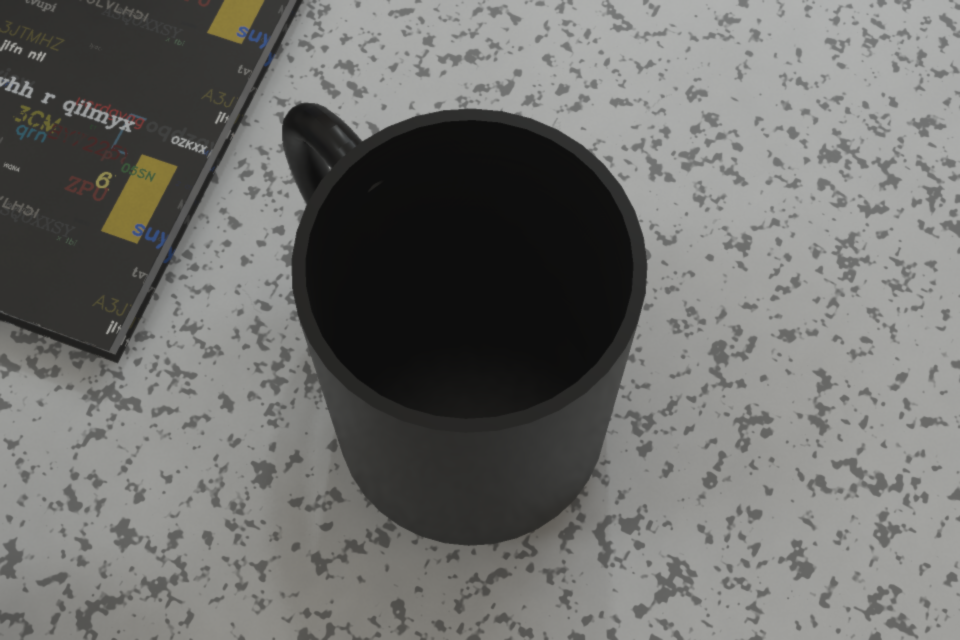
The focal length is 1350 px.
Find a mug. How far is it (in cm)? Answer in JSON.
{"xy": [464, 311], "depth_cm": 39.3}
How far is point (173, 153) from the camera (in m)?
0.405
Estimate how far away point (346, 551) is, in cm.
37.1
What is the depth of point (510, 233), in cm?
35.5
